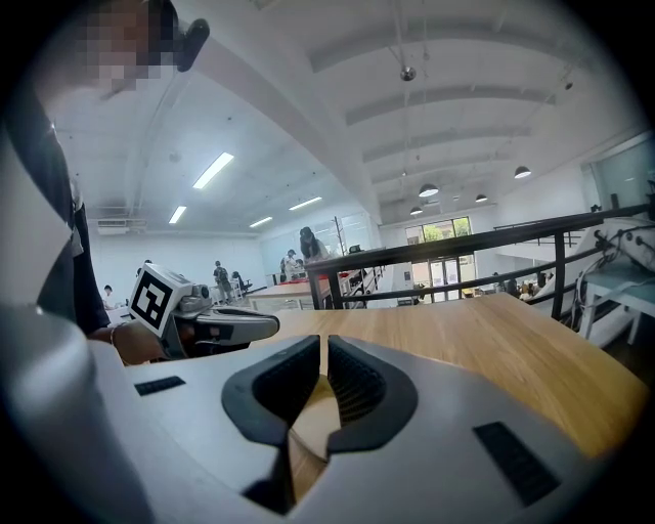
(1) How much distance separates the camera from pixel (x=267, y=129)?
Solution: 2412 millimeters.
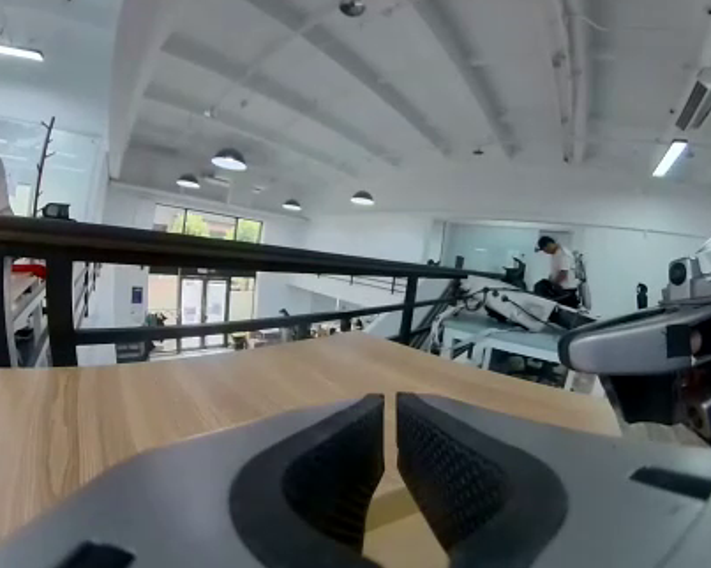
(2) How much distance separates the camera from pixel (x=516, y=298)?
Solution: 1131 millimeters.
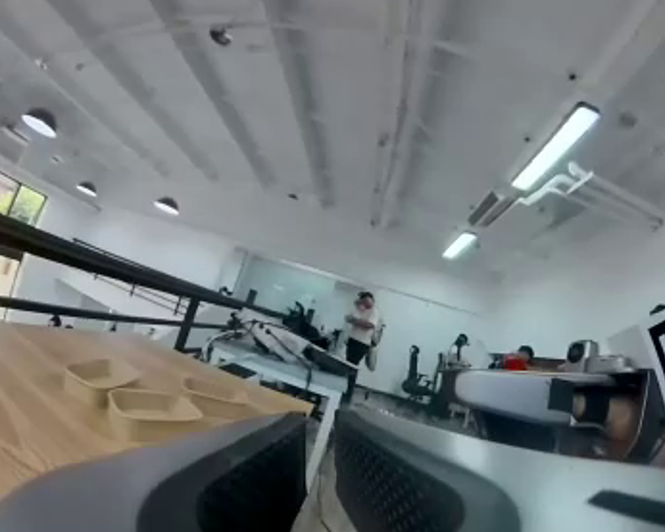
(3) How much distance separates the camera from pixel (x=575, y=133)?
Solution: 1708 millimeters.
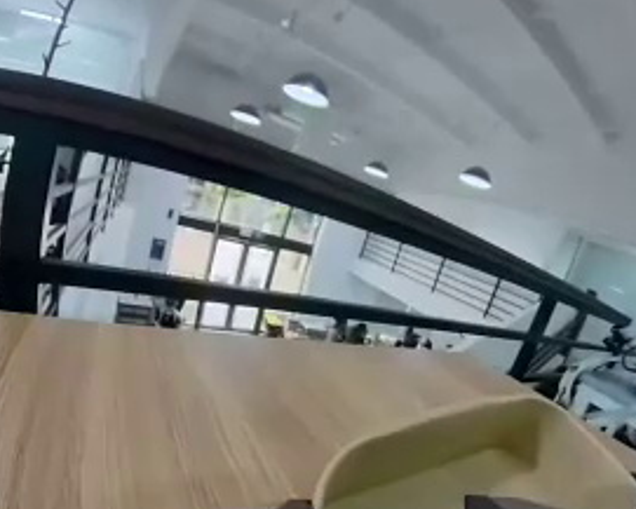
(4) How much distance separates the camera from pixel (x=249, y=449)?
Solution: 259 millimeters.
